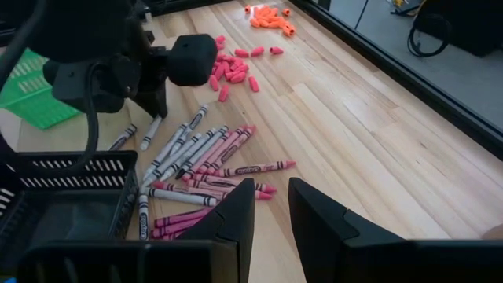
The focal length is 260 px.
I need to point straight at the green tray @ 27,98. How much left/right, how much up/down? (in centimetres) left by 27.0, up by 0.2
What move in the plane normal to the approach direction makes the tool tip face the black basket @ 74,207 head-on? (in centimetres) left by 19.5, down by 10.0
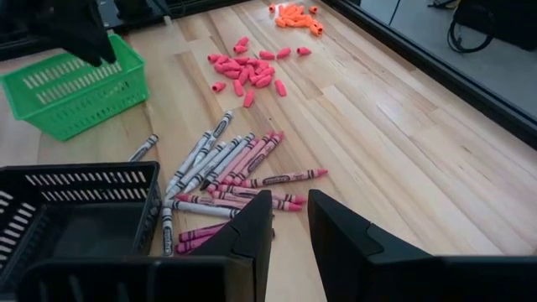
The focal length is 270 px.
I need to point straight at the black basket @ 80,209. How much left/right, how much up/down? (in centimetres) left by 20.5, down by 9.7
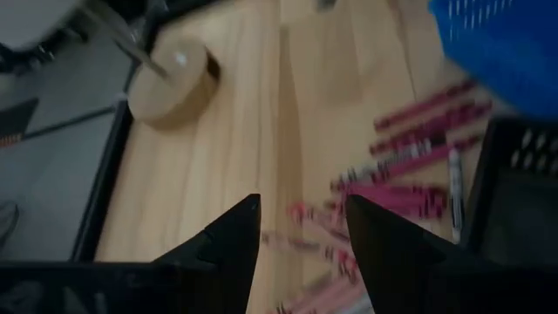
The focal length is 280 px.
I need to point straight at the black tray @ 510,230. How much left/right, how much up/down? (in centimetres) right by 14.7, down by 5.6
